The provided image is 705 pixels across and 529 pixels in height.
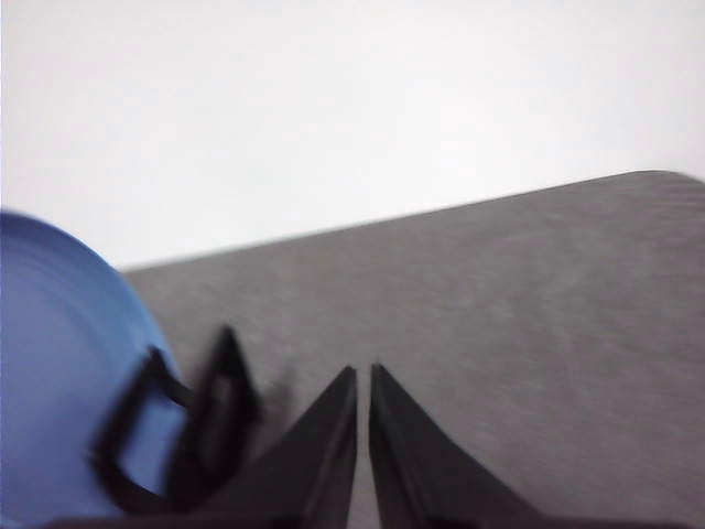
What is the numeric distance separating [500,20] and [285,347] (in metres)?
0.502

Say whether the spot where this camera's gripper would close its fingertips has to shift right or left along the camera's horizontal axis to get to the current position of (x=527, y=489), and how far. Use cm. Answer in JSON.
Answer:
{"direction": "right", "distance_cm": 9.1}

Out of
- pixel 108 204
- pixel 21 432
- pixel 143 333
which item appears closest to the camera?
pixel 21 432

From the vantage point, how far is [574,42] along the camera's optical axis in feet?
2.171

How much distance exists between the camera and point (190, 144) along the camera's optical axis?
0.693 m

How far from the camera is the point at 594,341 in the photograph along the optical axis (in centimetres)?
38.6

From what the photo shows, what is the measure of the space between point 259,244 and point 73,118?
296 mm

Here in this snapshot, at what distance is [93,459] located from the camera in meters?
0.262

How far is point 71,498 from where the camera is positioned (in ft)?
0.947

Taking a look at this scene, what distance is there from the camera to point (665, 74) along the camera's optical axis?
2.235 ft

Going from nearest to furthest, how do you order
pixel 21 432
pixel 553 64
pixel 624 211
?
pixel 21 432
pixel 624 211
pixel 553 64

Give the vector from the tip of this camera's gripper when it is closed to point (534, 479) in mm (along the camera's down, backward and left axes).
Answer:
(93, -158, -97)

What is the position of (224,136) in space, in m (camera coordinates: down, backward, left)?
(-0.176, -0.690, 0.190)

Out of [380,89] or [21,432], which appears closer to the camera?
[21,432]

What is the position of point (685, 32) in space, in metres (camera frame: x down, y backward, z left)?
(-0.307, -0.659, -0.431)

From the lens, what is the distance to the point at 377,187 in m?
0.730

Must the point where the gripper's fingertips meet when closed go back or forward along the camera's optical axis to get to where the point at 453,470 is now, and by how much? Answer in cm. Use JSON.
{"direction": "back", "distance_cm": 4.8}

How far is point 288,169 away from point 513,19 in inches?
14.12

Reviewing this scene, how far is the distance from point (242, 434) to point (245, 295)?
251mm

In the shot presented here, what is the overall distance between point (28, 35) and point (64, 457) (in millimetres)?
570

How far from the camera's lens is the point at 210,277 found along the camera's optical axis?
25.89 inches

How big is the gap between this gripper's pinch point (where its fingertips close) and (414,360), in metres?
0.290

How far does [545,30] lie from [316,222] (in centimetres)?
40.4

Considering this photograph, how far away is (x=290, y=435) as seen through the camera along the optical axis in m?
0.087

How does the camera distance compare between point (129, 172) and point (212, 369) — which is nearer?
point (212, 369)

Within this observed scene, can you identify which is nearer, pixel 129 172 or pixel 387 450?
pixel 387 450

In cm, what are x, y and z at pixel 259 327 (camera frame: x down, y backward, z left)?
(6.6, -50.7, 10.4)
